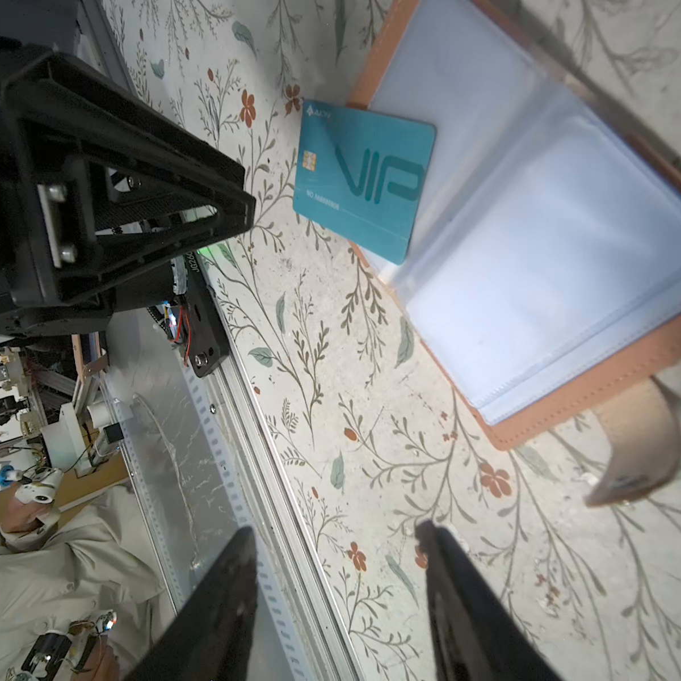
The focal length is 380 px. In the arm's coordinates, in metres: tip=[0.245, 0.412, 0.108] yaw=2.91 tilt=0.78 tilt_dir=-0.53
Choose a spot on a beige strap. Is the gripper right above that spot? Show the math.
Beige strap: at (638, 419)
Going straight down, the gripper lands at: (500, 423)
Error right in the image ≈ 0.044 m
Error up in the image ≈ 0.014 m
Image right, in the arm's axes = (cos(yaw), sin(yaw)) = (cos(2.91), sin(2.91)) = (-0.973, 0.230)
Image up, in the arm's axes = (-sin(yaw), cos(yaw)) = (-0.230, -0.973)
Move = error right × image right + error up × image up = 0.044 × (-0.973, 0.230) + 0.014 × (-0.230, -0.973) = (-0.046, -0.004) m
Goal = tip + move = (0.245, 0.412) + (-0.046, -0.004) = (0.199, 0.408) m
Distance to move = √((-0.046)² + (-0.004)²) = 0.046 m
Lined up (within 0.02 m)? 0.046 ≥ 0.02, so no
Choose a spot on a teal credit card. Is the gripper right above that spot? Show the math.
Teal credit card: at (365, 152)
Going straight down, the gripper lands at: (500, 423)
Error right in the image ≈ -0.073 m
Error up in the image ≈ 0.104 m
Image right, in the arm's axes = (cos(yaw), sin(yaw)) = (cos(2.91), sin(2.91)) = (-0.973, 0.230)
Image up, in the arm's axes = (-sin(yaw), cos(yaw)) = (-0.230, -0.973)
Move = error right × image right + error up × image up = -0.073 × (-0.973, 0.230) + 0.104 × (-0.230, -0.973) = (0.047, -0.118) m
Goal = tip + move = (0.245, 0.412) + (0.047, -0.118) = (0.292, 0.294) m
Distance to move = √(0.047² + (-0.118)²) = 0.127 m
Lined up (within 0.02 m)? 0.127 ≥ 0.02, so no
